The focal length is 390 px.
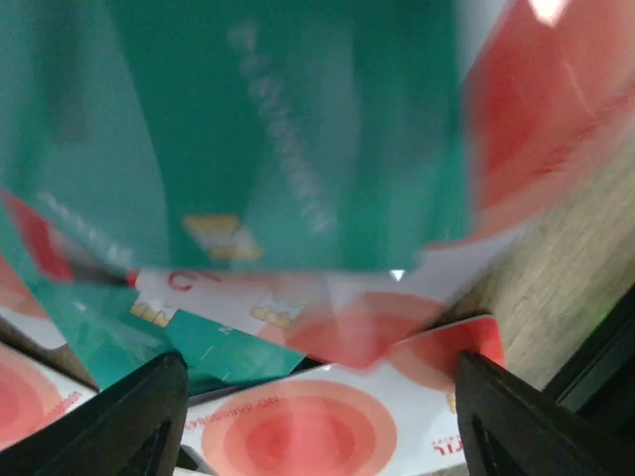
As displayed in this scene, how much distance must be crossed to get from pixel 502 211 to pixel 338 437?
7.5cm

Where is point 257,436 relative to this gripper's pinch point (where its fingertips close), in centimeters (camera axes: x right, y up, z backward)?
(-1.8, -2.1, -1.1)

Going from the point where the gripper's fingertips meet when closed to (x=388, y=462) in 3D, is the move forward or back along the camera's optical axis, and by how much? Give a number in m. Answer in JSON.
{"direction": "forward", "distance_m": 0.018}

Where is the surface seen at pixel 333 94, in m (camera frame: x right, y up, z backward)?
(0.003, 0.022, -0.058)

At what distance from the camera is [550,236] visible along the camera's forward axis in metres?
0.078

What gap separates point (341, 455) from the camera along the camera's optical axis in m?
0.111

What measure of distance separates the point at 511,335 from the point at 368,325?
35 millimetres

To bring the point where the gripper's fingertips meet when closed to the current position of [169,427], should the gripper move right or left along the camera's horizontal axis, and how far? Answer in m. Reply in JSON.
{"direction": "left", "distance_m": 0.033}

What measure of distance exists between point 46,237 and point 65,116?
2.6 centimetres

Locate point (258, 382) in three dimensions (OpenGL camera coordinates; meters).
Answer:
(-0.014, -0.036, -0.096)

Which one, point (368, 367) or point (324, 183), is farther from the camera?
point (368, 367)

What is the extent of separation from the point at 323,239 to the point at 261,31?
3.5cm

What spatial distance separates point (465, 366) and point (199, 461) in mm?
82

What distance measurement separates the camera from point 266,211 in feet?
0.223

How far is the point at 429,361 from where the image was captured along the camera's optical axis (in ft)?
0.304

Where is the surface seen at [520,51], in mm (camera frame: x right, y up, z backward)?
(31, 29, -58)

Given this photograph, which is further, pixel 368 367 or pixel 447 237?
pixel 368 367

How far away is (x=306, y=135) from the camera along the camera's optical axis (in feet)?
0.201

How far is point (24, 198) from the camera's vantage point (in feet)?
0.219

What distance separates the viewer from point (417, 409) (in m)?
0.101

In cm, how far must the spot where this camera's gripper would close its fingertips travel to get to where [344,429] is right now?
2.2

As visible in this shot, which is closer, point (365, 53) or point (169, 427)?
point (365, 53)

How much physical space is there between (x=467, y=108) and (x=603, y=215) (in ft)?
0.128

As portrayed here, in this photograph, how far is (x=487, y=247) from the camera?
0.076 metres

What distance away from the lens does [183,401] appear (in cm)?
9.0
